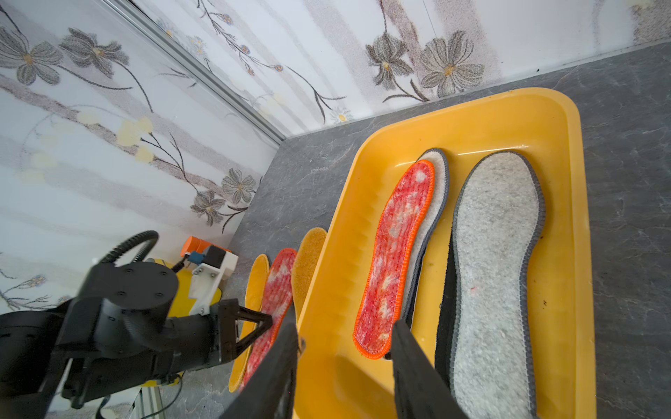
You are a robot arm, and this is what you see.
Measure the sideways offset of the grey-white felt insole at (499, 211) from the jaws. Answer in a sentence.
The lateral shift required before the jaws line up with the grey-white felt insole at (499, 211) is 16.6 centimetres to the right.

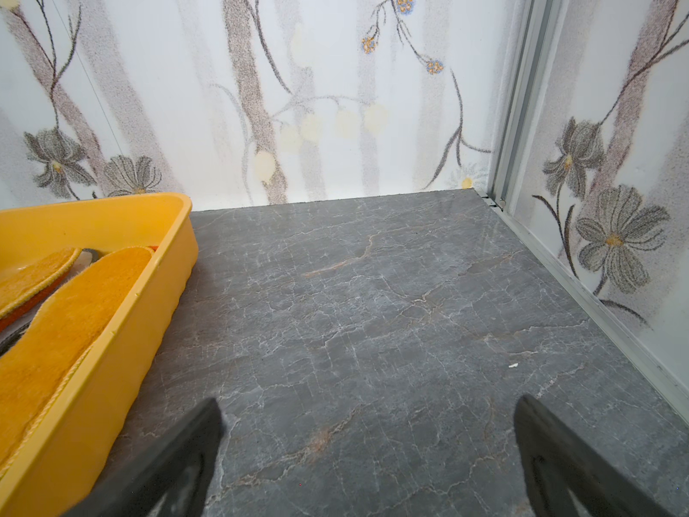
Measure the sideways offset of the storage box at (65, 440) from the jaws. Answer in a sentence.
The lateral shift required before the jaws line up with the storage box at (65, 440) is 15.6 centimetres to the left.

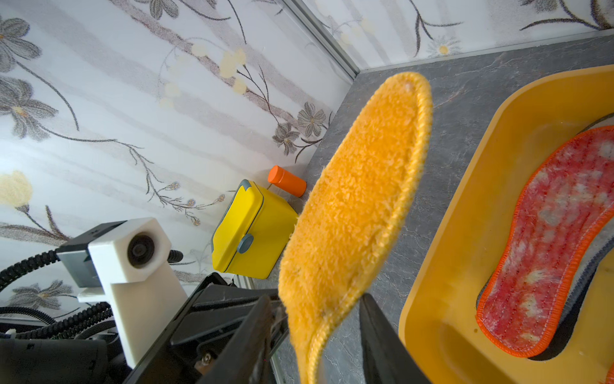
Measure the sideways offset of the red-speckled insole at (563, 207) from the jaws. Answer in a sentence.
The lateral shift required before the jaws line up with the red-speckled insole at (563, 207) is 25.9 centimetres to the right.

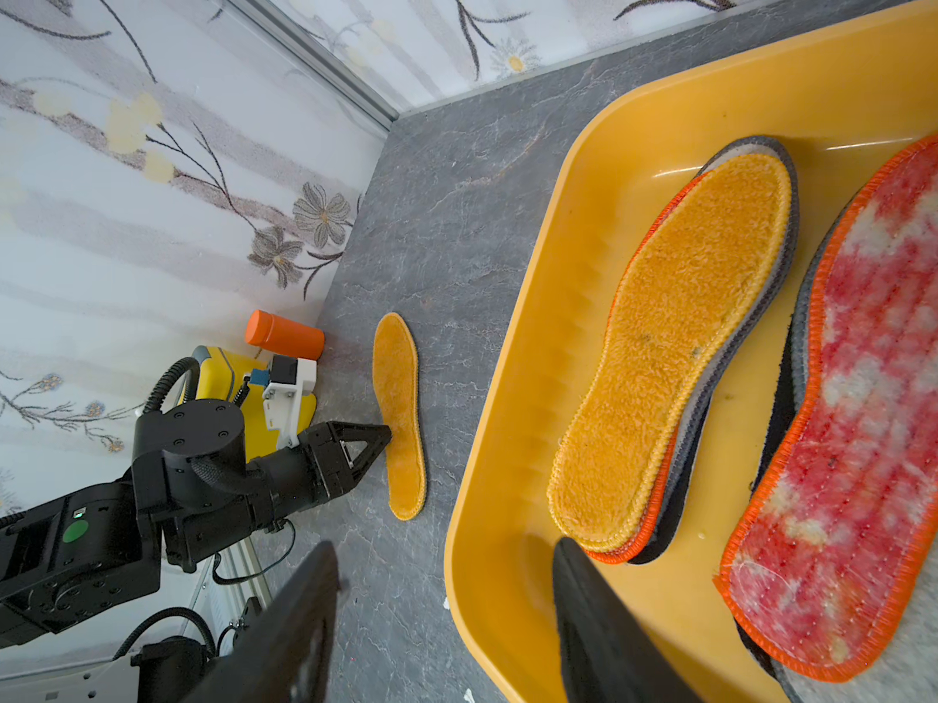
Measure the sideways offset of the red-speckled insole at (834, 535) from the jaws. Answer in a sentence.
The lateral shift required before the jaws line up with the red-speckled insole at (834, 535) is 17.4 centimetres to the right.

